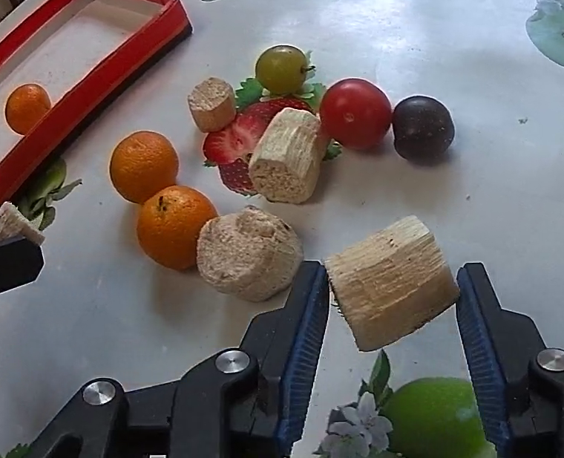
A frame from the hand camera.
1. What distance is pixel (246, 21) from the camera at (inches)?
~11.3 in
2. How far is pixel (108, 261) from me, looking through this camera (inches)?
~8.5 in
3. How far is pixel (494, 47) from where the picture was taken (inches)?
~8.3 in
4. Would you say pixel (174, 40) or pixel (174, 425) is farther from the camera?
pixel (174, 40)
